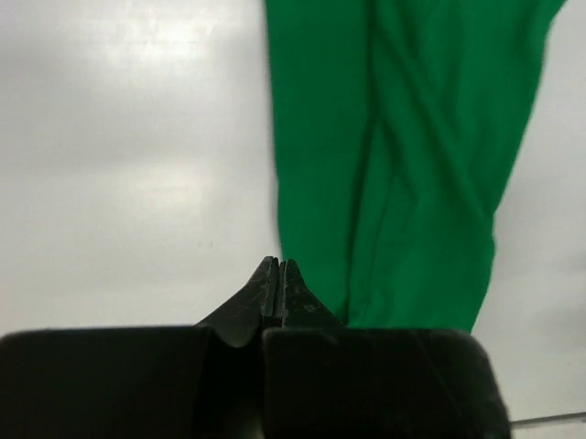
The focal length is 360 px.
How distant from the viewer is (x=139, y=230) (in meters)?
0.24

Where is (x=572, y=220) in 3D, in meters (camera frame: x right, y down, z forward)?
(0.213, -0.003, 0.272)

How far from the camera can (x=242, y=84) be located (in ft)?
0.67

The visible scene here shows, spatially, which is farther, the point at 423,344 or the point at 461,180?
the point at 461,180

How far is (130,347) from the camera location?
33mm

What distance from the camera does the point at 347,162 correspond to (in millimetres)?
226

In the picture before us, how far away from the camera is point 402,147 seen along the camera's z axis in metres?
0.22

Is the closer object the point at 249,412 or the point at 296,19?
the point at 249,412

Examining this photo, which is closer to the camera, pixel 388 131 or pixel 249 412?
pixel 249 412

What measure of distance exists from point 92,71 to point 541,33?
0.26 m

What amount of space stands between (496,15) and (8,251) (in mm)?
330

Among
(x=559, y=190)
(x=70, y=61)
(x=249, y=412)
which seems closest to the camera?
(x=249, y=412)

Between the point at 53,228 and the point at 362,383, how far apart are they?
25.6 cm

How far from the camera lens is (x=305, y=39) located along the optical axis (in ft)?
0.64

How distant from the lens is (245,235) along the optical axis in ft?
0.81

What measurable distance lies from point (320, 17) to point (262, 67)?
0.132 ft

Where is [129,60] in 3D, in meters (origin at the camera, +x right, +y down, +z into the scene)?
(-0.090, -0.089, 0.193)

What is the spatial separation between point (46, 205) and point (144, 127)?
0.269 feet

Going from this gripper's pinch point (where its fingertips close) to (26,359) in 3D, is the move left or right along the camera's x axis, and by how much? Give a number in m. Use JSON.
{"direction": "left", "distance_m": 0.019}

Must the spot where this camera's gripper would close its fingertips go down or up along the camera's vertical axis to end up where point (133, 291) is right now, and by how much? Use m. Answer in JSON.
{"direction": "down", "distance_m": 0.032}

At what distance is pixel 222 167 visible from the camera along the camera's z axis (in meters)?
0.23

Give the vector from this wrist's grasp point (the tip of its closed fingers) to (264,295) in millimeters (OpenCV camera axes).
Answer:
(-3, 4, -48)

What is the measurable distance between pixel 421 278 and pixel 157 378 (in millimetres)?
266

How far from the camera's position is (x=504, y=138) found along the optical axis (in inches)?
9.08

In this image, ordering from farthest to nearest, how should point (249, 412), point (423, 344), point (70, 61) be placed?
1. point (70, 61)
2. point (249, 412)
3. point (423, 344)

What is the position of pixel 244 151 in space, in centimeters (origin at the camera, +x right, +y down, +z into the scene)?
(-3.1, -4.5, 22.2)

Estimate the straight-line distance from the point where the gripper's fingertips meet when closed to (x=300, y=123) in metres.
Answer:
0.10
